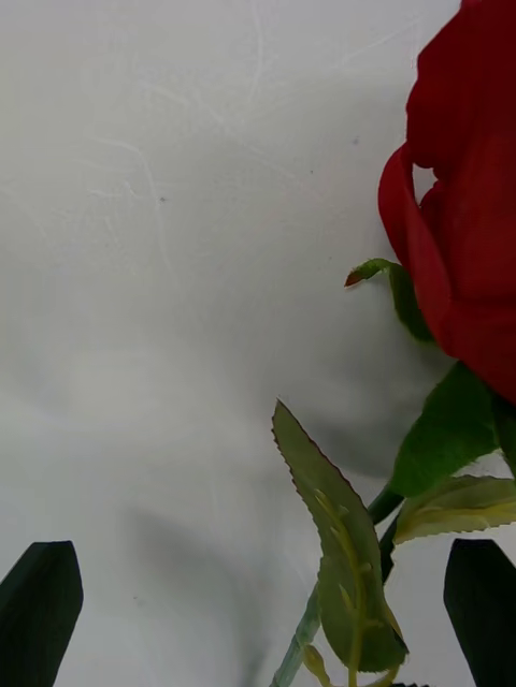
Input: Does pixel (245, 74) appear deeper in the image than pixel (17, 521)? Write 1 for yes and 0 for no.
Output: 0
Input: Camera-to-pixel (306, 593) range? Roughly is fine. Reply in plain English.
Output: I'd estimate 139 mm.
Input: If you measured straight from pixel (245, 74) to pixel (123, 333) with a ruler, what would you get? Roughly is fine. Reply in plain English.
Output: Estimated: 72 mm.
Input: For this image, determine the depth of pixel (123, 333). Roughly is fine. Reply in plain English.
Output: Roughly 118 mm from the viewpoint.
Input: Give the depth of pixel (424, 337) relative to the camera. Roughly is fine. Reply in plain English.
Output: 109 mm, roughly.
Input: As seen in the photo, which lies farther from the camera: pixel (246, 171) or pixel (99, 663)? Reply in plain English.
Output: Pixel (99, 663), by depth.
